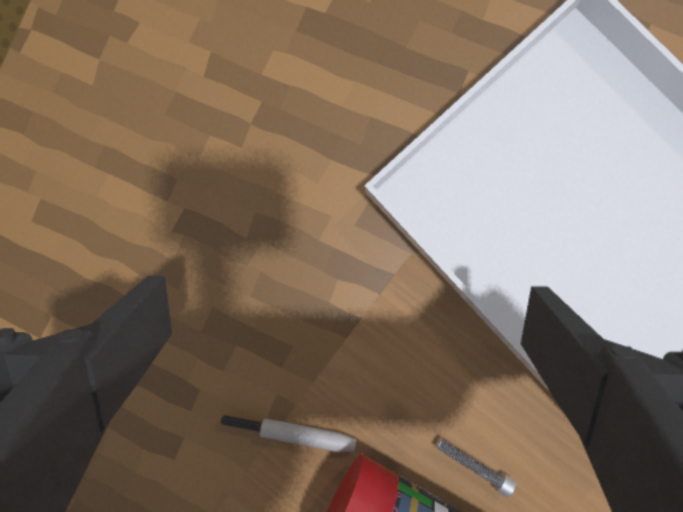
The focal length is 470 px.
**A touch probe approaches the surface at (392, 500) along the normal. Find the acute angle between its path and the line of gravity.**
59°

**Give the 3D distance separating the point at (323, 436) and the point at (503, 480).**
3 inches

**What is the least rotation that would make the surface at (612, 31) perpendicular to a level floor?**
0°

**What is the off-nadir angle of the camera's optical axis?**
5°

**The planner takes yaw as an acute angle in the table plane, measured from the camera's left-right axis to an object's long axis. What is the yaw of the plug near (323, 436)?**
9°

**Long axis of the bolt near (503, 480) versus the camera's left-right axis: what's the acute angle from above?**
31°

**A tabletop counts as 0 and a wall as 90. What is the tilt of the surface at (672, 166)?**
0°

